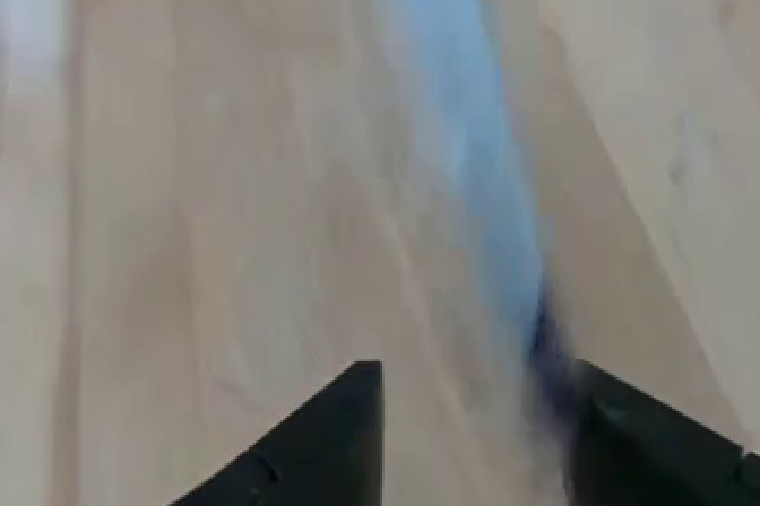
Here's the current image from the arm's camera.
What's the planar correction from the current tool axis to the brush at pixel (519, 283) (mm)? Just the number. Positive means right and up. [23, -21]
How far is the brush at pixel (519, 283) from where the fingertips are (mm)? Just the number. 97
